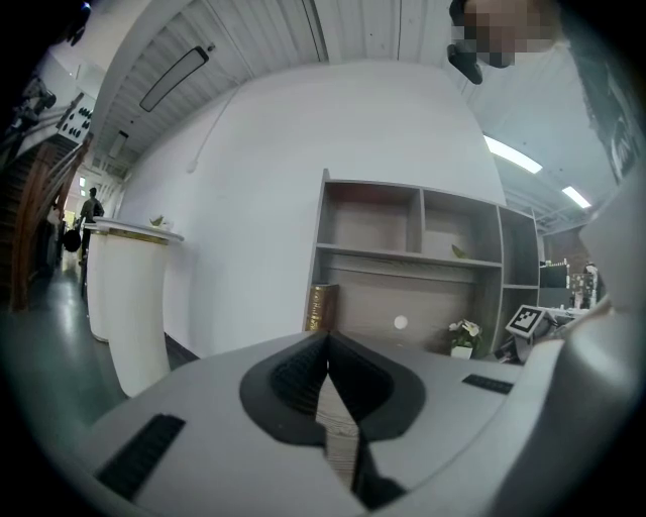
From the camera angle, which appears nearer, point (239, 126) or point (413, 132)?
point (413, 132)

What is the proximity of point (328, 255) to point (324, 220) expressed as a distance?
0.418ft

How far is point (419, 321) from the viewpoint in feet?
1.556

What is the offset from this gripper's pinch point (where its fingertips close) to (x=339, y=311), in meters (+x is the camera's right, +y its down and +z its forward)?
(0.044, 0.139, 0.418)

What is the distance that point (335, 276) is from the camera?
54.4cm

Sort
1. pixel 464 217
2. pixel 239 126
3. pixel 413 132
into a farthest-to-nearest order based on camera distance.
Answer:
1. pixel 239 126
2. pixel 413 132
3. pixel 464 217

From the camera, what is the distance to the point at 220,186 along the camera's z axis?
2.418ft

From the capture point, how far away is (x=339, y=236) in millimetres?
564

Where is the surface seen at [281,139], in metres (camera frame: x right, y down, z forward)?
(-0.240, -0.649, 0.696)

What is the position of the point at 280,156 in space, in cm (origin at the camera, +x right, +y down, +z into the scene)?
(-23.0, -52.3, 67.9)

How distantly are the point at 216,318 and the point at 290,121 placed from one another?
1159 mm

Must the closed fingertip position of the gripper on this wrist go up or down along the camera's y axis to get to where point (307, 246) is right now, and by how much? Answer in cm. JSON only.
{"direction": "up", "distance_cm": 9.7}

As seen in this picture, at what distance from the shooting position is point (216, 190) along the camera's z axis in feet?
2.428

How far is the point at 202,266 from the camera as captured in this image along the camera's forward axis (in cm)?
69.6

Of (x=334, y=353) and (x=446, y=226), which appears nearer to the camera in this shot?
(x=334, y=353)

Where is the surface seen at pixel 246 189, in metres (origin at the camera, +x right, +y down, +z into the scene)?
(-0.399, -0.352, 0.691)

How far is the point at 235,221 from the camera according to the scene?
0.679 meters

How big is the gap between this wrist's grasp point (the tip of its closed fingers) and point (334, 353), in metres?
0.019

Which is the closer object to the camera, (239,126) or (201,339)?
(201,339)

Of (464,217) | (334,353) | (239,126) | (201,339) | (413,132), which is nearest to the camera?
(334,353)

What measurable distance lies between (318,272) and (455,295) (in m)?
0.514

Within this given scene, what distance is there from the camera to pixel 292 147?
2.206ft

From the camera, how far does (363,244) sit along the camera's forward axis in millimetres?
543

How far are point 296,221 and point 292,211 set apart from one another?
5.2cm

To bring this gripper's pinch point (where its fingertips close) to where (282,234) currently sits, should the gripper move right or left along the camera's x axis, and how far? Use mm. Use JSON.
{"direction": "left", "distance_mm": 188}

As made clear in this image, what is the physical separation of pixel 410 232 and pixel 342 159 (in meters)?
0.438

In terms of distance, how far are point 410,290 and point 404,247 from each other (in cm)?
15.4
